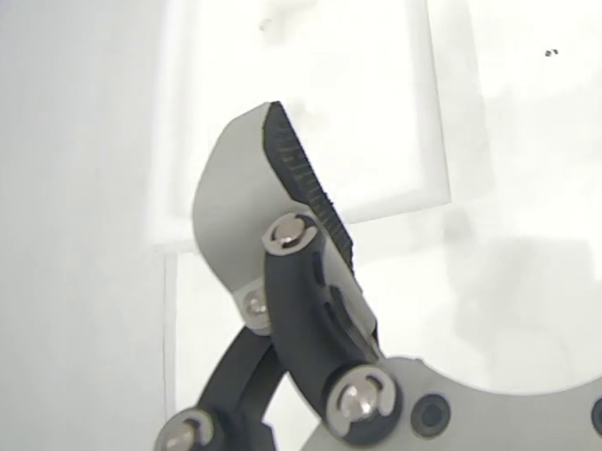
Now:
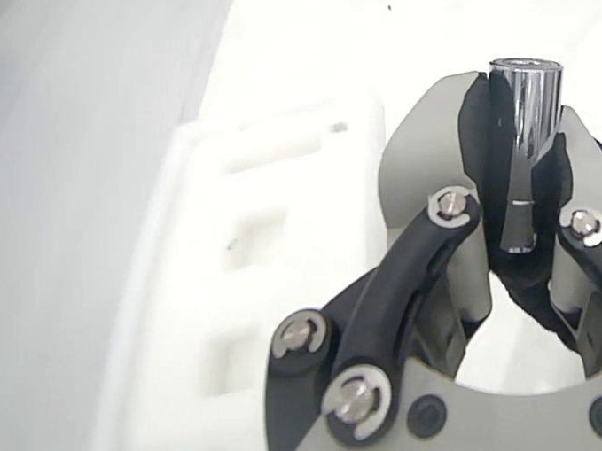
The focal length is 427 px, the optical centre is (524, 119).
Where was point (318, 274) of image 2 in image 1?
[362, 52]
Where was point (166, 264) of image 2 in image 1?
[198, 45]
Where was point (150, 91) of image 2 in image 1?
out of view
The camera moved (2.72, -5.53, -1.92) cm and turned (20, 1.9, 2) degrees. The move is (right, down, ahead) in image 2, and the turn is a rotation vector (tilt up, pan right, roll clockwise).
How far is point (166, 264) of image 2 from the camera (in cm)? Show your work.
In image 1: (198, 45)
Lens distortion: too large to triangulate
Estimated depth ≈ 33.1 cm
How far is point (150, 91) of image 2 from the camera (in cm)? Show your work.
In image 1: out of view, so can't triangulate
Estimated depth ≈ 144.9 cm
